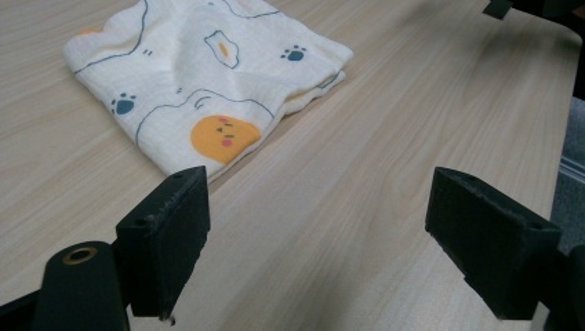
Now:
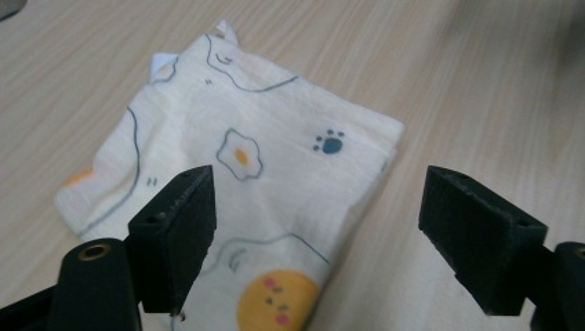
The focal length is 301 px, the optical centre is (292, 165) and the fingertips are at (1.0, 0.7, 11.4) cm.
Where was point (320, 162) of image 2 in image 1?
[284, 64]
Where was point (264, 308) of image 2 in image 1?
[214, 133]
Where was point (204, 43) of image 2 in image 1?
out of view
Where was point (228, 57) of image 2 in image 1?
out of view
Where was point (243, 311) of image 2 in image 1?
[197, 131]
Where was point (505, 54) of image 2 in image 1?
[445, 41]
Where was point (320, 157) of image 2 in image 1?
[285, 62]
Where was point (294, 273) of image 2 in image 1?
[245, 123]
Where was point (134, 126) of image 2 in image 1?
[145, 10]
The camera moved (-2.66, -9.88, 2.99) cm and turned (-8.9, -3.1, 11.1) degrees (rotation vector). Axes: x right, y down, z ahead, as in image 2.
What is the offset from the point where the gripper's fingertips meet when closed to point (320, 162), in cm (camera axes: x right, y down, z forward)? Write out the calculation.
Same point in image 1: (284, 64)
Lens distortion: small
With the camera's turn undone = (284, 64) rotated by (8.9, 3.1, -11.1) degrees = (275, 11)
Shift in y = 11 - 162 = -151 px
Pixels from centre = 11 - 165 = -154 px
Depth = (focal length × move down - pixels from centre × move ahead) / shift = (301 × (-9.88) - (-154) × 2.99) / (-151) = (-2973.88 - (-460.46)) / (-151) = -2513.42 / (-151) = 16.6 cm
Right of the camera = (x - centre x) × depth / focal length = (320 - 292) × 16.6 / 301 = 1.5 cm
Down from the camera = (y - centre y) × depth / focal length = (162 - 165) × 16.6 / 301 = -0.2 cm
Offset = (right, down, depth) - fingertips = (1.5, -0.2, 16.6) - (1.0, 0.7, 11.4) = (0.5, -0.9, 5.2) cm
If I closed now, would that point be between the fingertips? no
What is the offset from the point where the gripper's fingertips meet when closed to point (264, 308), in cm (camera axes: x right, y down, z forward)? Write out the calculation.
Same point in image 1: (214, 133)
Lens distortion: small
With the camera's turn undone = (214, 133) rotated by (8.9, 3.1, -11.1) degrees = (220, 100)
Shift in y = 100 - 308 = -208 px
Pixels from centre = 100 - 165 = -65 px
Depth = (focal length × move down - pixels from centre × move ahead) / shift = (301 × (-9.88) - (-65) × 2.99) / (-208) = (-2973.88 - (-194.35)) / (-208) = -2779.53 / (-208) = 13.4 cm
Right of the camera = (x - centre x) × depth / focal length = (264 - 292) × 13.4 / 301 = -1.2 cm
Down from the camera = (y - centre y) × depth / focal length = (308 - 165) × 13.4 / 301 = 6.4 cm
Offset = (right, down, depth) - fingertips = (-1.2, 6.4, 13.4) - (1.0, 0.7, 11.4) = (-2.2, 5.7, 2.0) cm
If I closed now, would that point be between the fingertips? no
